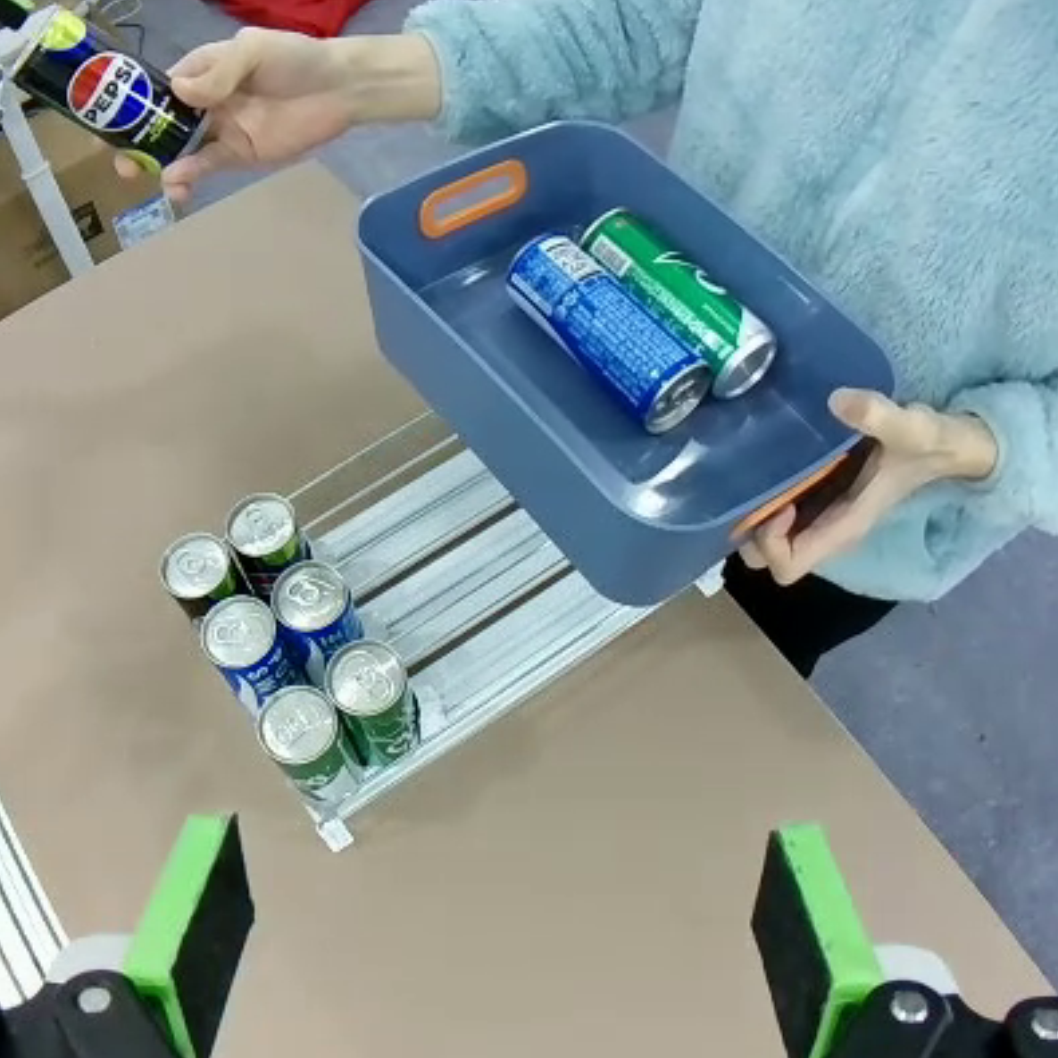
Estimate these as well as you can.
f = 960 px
- approx. length of the blue can near (555,282) (cm): 13.7
- width of the blue can near (555,282) in scene (cm): 4.8
- the blue can near (555,282) z distance from camera (cm): 54.2
